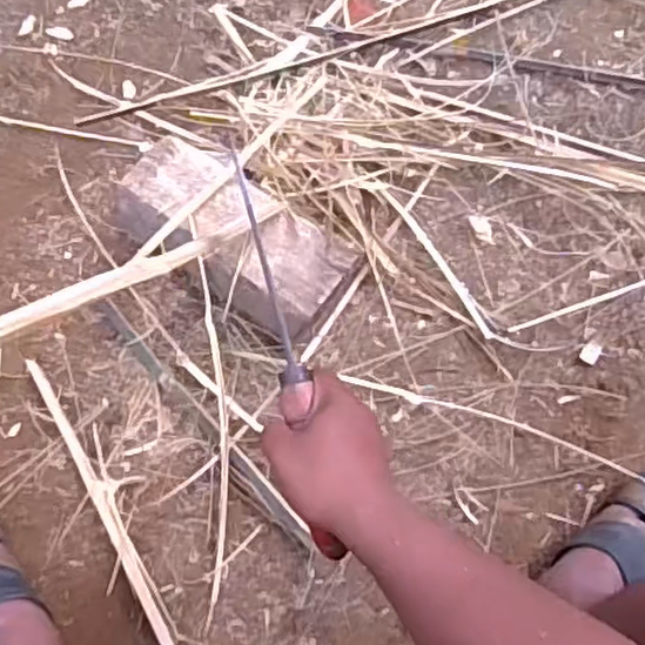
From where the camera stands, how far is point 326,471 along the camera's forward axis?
0.512 m

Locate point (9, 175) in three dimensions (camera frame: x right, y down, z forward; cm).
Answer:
(-40.8, -19.3, 99.6)

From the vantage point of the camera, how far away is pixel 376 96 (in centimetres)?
99.8

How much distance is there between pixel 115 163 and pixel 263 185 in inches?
9.97

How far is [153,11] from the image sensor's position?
3.527 feet

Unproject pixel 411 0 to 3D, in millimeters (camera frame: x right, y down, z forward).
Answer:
(129, -465, 1060)

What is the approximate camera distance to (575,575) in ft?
2.467

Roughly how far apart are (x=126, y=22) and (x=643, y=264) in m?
0.790

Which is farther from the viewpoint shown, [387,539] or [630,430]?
[630,430]

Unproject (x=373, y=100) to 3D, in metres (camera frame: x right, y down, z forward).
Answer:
(0.068, -0.298, 0.996)

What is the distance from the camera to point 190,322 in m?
0.933

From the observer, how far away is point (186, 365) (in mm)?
911

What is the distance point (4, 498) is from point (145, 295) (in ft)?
0.888

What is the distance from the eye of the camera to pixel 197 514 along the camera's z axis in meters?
0.867

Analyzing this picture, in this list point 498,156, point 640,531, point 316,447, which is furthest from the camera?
point 498,156

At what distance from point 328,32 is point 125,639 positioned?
0.778 meters

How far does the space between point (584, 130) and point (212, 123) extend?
1.652 ft

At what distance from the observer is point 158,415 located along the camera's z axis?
35.23 inches

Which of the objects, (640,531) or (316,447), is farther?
(640,531)

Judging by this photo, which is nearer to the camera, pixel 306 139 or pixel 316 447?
pixel 316 447

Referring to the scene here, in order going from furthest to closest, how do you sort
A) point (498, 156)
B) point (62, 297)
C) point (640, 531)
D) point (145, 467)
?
1. point (498, 156)
2. point (145, 467)
3. point (640, 531)
4. point (62, 297)

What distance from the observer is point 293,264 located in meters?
0.813

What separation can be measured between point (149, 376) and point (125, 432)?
2.70 inches
